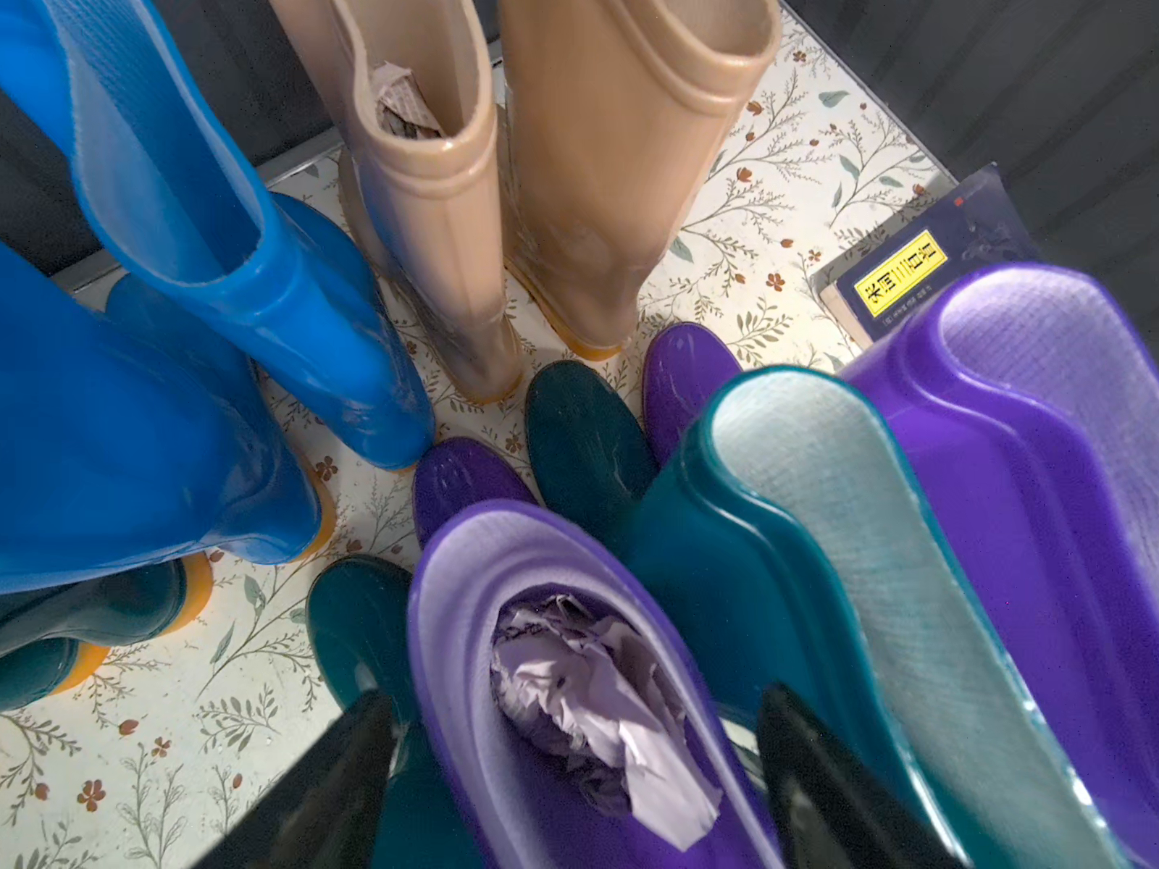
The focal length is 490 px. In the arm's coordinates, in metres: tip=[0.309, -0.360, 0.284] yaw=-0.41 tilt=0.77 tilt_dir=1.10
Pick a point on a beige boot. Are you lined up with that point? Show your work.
Beige boot: pixel (632, 77)
Spot straight below the gripper: (557, 653)
Offset right in the picture ≈ 0.022 m
Offset up in the picture ≈ 0.176 m
Picture right, in the arm's axes = (cos(yaw), sin(yaw)) = (cos(-0.41), sin(-0.41)) = (0.917, -0.399)
Picture up, in the arm's axes = (-sin(yaw), cos(yaw)) = (0.399, 0.917)
Move = offset right · picture right + offset up · picture up = 0.022 · (0.917, -0.399) + 0.176 · (0.399, 0.917) = (0.090, 0.153) m
Goal = tip + move = (0.309, -0.360) + (0.090, 0.153) = (0.399, -0.207) m
Length of the move = √(0.090² + 0.153²) = 0.178 m
Lined up (within 0.02 m)? 0.178 ≥ 0.02, so no
